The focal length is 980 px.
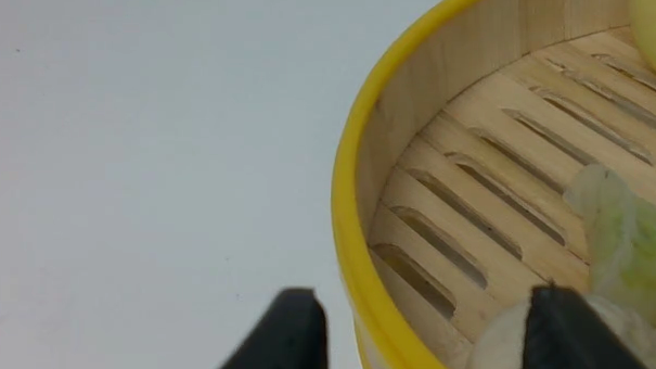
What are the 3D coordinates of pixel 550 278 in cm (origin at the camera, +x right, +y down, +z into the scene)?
(6.2, 2.6, 27.0)

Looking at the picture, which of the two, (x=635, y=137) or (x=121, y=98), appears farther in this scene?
(x=121, y=98)

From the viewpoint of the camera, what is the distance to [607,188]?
264 mm

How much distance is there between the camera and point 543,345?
0.332ft

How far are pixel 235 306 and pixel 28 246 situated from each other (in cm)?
8.2

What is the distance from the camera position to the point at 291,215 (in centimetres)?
33.5

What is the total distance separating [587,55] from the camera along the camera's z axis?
342mm

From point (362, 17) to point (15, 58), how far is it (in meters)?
0.15

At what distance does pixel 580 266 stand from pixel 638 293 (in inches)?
1.04

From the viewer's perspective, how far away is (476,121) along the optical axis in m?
0.32

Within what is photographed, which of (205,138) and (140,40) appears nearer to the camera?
(205,138)

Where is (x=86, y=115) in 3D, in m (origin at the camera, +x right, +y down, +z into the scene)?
(-0.094, -0.027, 0.392)

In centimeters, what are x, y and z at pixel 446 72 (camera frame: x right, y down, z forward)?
(4.0, -3.8, 32.9)

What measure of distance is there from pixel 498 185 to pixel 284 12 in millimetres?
158

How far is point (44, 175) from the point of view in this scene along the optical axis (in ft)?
1.22

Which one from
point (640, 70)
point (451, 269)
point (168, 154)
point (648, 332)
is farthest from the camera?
point (168, 154)

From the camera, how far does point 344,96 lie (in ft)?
1.23

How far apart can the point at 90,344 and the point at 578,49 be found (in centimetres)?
19.3

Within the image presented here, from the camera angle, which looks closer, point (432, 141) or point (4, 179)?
point (432, 141)

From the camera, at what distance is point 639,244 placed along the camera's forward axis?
0.822 feet

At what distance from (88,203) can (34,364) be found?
0.07m

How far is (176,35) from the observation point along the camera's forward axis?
0.42m

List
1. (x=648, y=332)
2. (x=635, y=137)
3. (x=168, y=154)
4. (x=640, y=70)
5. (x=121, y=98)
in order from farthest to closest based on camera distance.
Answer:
1. (x=121, y=98)
2. (x=168, y=154)
3. (x=640, y=70)
4. (x=635, y=137)
5. (x=648, y=332)
